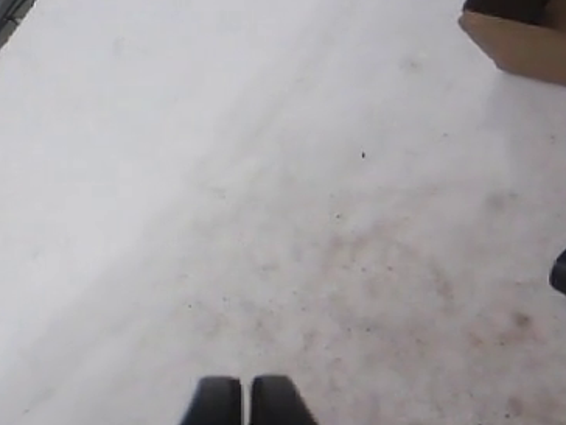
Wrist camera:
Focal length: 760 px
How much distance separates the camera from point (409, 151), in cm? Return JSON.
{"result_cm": 35.8}
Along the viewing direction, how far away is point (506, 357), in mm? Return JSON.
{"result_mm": 285}
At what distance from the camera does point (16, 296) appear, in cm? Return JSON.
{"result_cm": 50.3}
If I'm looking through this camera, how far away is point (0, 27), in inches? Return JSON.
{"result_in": 104.1}
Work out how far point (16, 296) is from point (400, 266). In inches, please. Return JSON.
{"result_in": 11.4}
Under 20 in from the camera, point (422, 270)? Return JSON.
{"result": true}
